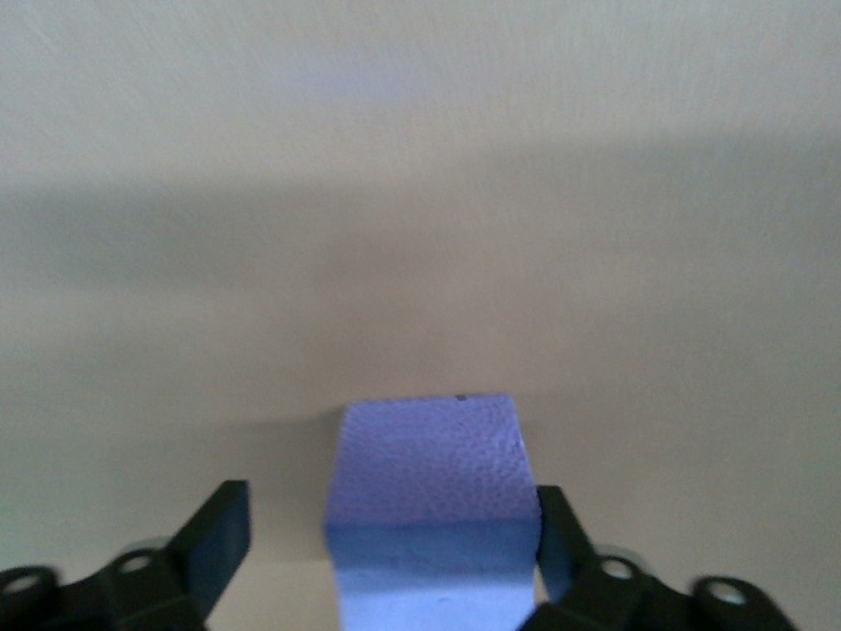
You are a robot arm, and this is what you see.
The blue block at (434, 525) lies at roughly 0.13 m from the camera.
